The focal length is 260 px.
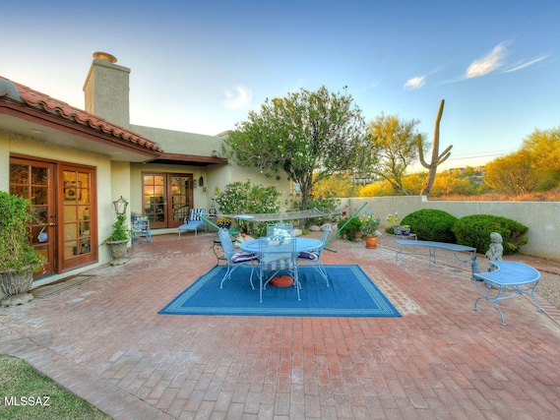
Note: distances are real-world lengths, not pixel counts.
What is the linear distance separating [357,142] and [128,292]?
322 inches

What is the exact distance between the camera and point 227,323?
9.51 ft

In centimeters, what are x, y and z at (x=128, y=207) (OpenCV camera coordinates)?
(-392, -8, 685)

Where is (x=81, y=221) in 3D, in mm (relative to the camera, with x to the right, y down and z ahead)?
(-3724, 219, 4953)

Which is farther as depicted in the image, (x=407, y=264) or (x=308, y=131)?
(x=308, y=131)

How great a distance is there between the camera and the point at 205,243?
25.1ft

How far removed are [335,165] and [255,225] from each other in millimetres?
3687

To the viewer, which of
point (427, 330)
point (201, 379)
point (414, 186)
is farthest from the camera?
point (414, 186)

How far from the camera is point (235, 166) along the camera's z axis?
31.0ft

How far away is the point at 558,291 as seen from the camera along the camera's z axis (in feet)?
12.8

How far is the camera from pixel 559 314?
10.1ft

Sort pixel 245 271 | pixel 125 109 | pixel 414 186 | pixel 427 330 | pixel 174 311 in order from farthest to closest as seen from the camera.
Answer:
1. pixel 414 186
2. pixel 125 109
3. pixel 245 271
4. pixel 174 311
5. pixel 427 330

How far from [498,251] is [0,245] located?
6.71 meters

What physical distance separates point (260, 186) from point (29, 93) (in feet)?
22.3

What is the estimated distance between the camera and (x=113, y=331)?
270 centimetres

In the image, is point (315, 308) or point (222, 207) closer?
point (315, 308)

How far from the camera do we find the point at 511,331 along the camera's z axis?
2.66 m

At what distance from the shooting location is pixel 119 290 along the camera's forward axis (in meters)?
3.94

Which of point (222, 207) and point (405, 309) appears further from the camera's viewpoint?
point (222, 207)

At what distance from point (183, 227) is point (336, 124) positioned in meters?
6.24

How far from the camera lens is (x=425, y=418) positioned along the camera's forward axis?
62.7 inches

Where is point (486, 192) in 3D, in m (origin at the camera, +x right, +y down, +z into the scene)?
(11.11, -0.96, 14.27)

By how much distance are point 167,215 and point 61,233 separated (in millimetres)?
5033
